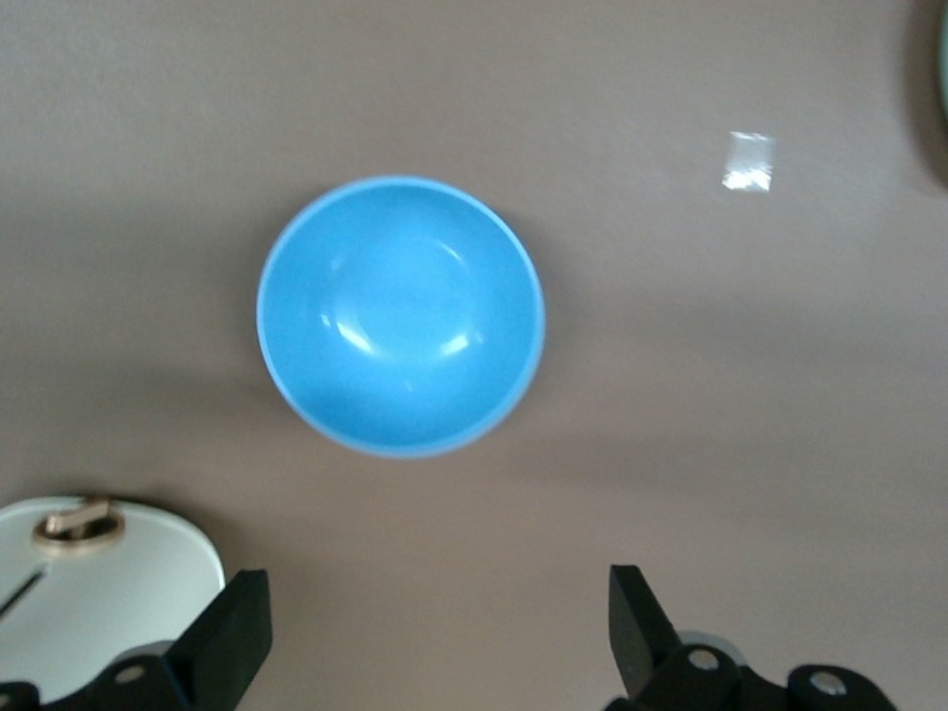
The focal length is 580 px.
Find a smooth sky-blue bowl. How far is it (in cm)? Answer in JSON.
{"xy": [402, 314], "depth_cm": 31.5}
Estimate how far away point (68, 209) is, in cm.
29.2
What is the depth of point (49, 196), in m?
0.29
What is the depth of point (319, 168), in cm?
30.1
